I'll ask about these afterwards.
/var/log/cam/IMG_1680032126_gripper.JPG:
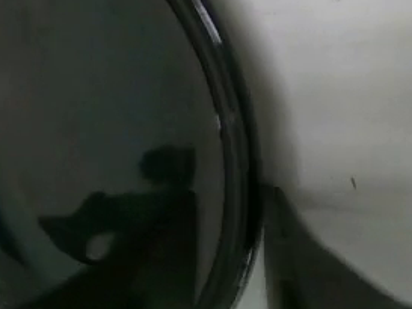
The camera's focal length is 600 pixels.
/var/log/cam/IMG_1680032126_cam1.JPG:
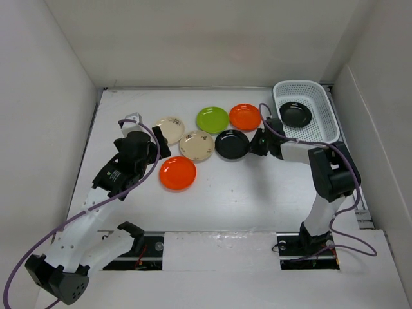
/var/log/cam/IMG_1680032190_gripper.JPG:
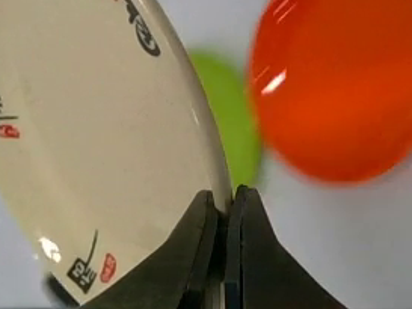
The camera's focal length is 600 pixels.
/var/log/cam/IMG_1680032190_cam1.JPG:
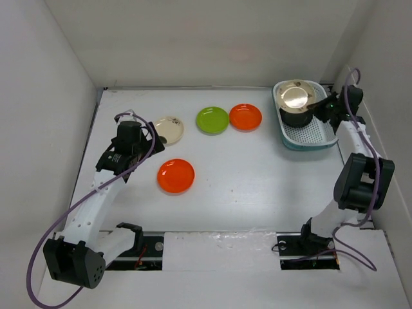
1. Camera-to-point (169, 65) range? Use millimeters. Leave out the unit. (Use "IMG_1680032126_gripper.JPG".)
143
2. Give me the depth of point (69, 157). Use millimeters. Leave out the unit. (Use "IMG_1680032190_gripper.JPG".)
216
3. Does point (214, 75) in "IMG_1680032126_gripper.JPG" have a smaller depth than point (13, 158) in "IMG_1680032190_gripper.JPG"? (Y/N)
Y
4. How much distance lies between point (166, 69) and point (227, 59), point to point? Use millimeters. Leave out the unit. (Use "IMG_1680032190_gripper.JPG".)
323
